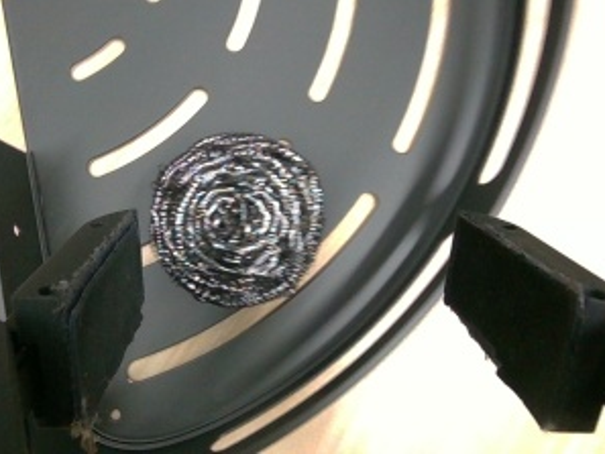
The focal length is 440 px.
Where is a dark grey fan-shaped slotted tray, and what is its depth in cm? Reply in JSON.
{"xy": [78, 9], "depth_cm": 18.6}
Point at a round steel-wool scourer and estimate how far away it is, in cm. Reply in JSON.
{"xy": [237, 204], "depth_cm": 13.6}
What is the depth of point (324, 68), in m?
0.19
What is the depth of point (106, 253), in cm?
8.1
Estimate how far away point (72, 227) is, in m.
0.17
